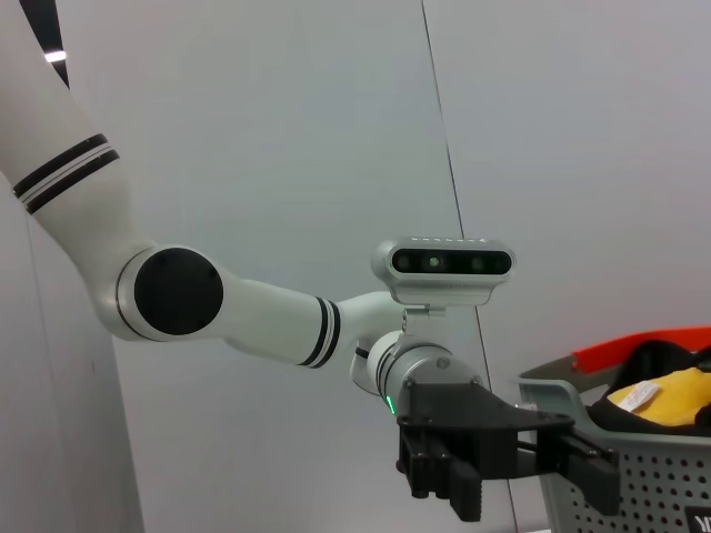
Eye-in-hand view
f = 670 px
- What is the distance between point (209, 122) and the box @ (638, 478), measured point to point? Round it.
- My estimate is 53 cm.
- What is the distance between point (523, 481) and the towel @ (667, 398), measured point to point? Round it.
- My estimate is 26 cm.
- What is the distance between point (321, 68) and point (374, 504), measured point to point? Round it.
- My estimate is 47 cm.
